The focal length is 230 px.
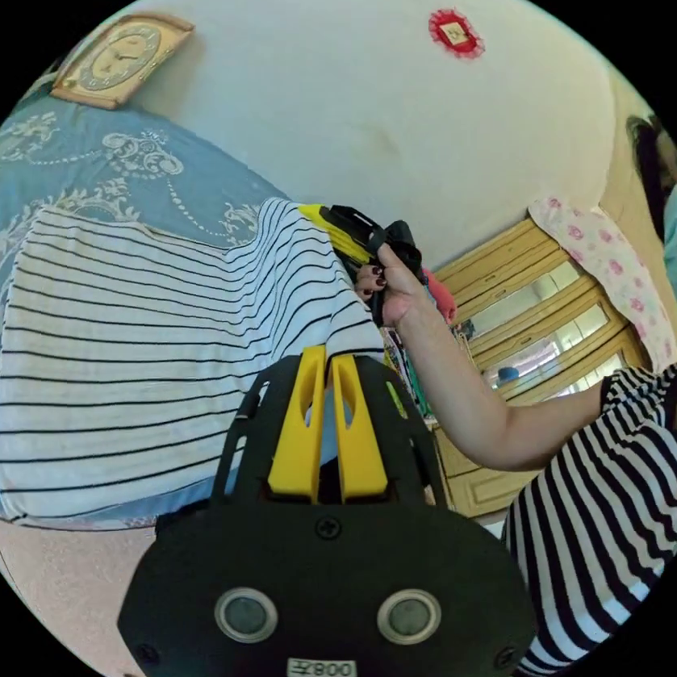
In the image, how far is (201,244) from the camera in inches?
13.03

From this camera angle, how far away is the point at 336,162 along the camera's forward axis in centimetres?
78.1

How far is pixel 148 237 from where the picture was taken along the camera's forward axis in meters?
0.239

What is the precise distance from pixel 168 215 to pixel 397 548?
1.649 ft

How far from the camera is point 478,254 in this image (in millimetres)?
1495

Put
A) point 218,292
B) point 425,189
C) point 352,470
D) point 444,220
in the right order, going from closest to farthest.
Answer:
point 352,470 → point 218,292 → point 425,189 → point 444,220

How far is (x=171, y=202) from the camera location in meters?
0.320

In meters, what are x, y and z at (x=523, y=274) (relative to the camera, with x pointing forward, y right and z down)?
(1.287, 1.338, -0.484)

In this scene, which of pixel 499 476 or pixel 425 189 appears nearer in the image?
pixel 425 189

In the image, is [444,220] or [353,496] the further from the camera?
[444,220]

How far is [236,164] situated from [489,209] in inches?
58.65

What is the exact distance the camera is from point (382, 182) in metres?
0.920

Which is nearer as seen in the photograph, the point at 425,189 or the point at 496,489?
the point at 425,189

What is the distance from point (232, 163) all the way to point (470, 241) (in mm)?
1611

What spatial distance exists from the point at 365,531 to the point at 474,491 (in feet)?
6.759

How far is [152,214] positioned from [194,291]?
0.191 meters

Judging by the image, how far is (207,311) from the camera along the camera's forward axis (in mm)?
284

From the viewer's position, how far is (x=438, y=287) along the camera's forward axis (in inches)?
49.85

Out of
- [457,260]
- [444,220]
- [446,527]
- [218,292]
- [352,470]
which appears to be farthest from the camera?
[457,260]

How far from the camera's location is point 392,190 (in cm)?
97.2

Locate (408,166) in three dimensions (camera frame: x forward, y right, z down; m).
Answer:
(0.859, 0.334, -0.807)

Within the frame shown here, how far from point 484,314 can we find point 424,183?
1.046m

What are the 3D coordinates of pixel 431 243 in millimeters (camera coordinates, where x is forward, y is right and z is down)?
(1407, 637, -657)
